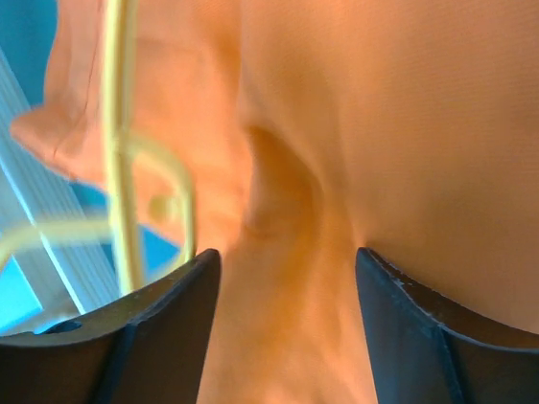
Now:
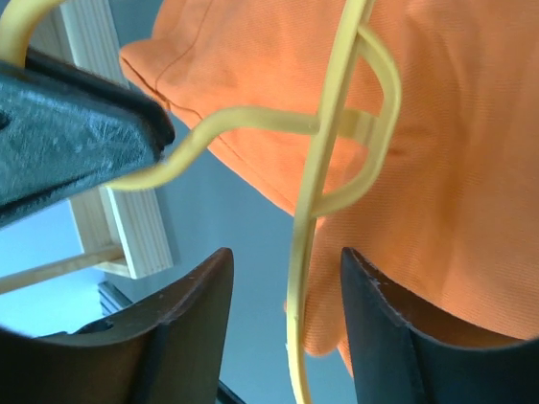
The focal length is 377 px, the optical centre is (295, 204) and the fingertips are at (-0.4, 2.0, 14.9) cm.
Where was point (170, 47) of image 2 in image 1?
[63, 114]
